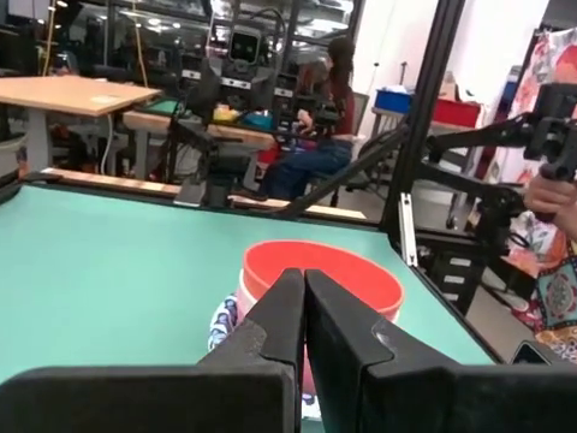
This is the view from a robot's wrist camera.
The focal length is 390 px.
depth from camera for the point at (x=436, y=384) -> Relative to the camera, the point at (x=436, y=384) sits at a depth of 0.039 m.
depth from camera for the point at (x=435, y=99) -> Relative to the camera, the point at (x=435, y=99) sits at a depth of 0.781 m.
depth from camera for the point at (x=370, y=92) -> Relative to the camera, the point at (x=370, y=92) sits at a depth of 5.125 m.
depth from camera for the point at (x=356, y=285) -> Relative to the camera, the point at (x=356, y=285) sits at a depth of 0.420 m.
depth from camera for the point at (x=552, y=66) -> Relative to the camera, the point at (x=552, y=66) sits at a depth of 3.057 m.
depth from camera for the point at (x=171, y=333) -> Relative to the camera, the point at (x=171, y=333) sits at a depth of 0.417 m.
